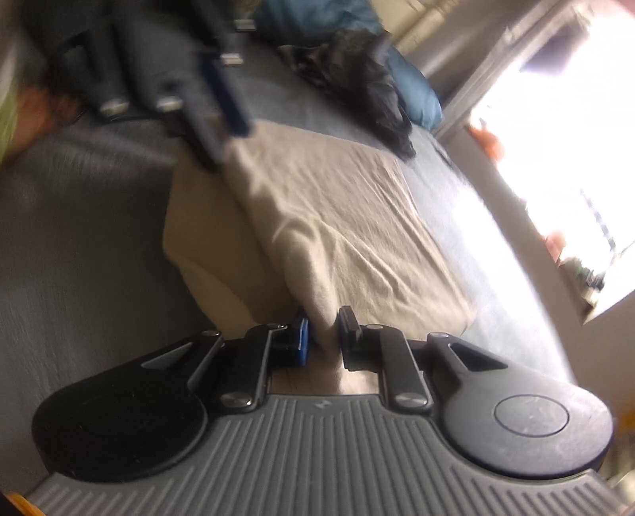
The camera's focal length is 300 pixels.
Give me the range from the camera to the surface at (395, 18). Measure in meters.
1.167
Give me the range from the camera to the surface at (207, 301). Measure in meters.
0.145
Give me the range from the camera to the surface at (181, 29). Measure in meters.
0.109
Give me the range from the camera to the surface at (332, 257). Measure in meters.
0.182
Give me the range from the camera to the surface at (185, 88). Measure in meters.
0.122
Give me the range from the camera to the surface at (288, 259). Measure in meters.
0.148
